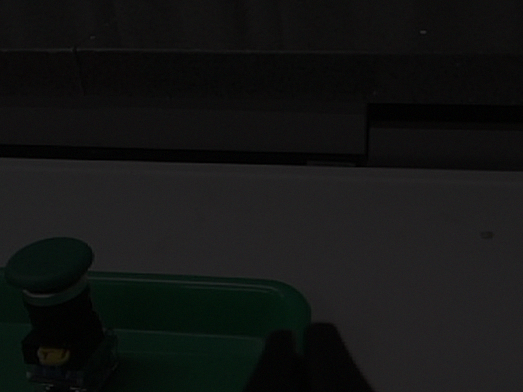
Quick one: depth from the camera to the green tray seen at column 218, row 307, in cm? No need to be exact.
The green tray seen at column 218, row 307 sits about 38 cm away.

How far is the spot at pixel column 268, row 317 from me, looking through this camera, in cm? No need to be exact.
Around 37 cm.

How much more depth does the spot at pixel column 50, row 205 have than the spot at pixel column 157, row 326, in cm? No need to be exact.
About 14 cm.

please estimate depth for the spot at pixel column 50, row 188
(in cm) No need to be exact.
It's roughly 55 cm from the lens.

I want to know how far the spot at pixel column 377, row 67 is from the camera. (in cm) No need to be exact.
The camera is 49 cm from the spot at pixel column 377, row 67.

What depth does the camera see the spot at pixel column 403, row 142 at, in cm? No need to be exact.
The depth is 54 cm.

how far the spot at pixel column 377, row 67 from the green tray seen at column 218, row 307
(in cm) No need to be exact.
22 cm or so.

